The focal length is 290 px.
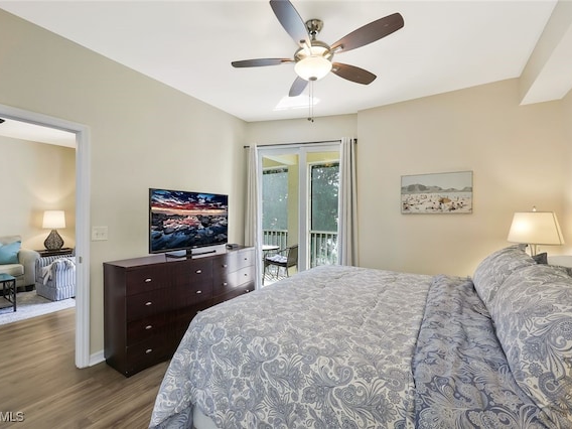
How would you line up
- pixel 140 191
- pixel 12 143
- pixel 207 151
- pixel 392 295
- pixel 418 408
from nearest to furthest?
pixel 418 408 < pixel 392 295 < pixel 140 191 < pixel 207 151 < pixel 12 143

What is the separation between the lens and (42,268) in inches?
173

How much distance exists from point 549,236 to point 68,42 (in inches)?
175

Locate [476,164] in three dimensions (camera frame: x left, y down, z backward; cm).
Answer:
(-212, -56, -330)

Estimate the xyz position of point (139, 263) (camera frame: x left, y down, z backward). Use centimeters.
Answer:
(136, 45, -264)

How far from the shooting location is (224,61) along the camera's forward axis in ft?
9.08

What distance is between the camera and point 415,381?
3.39 ft

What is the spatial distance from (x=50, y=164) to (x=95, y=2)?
4951 millimetres

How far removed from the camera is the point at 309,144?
4.32 meters

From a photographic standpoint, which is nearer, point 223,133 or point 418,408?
point 418,408

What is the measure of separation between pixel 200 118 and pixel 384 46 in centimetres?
237

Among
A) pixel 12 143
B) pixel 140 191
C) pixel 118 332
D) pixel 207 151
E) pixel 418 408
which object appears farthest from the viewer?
pixel 12 143

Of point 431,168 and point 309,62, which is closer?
point 309,62

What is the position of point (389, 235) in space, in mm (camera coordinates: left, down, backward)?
(-1332, 267, -3811)

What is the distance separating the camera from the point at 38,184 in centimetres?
545

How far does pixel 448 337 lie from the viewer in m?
1.28

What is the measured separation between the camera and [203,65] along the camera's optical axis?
2.85 meters

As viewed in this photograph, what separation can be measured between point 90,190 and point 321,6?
2432 mm

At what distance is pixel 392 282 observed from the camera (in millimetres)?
2379

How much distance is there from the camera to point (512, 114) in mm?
3126

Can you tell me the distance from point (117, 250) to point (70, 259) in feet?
8.38

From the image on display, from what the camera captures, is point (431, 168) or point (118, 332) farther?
point (431, 168)

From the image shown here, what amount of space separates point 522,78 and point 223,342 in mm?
3661
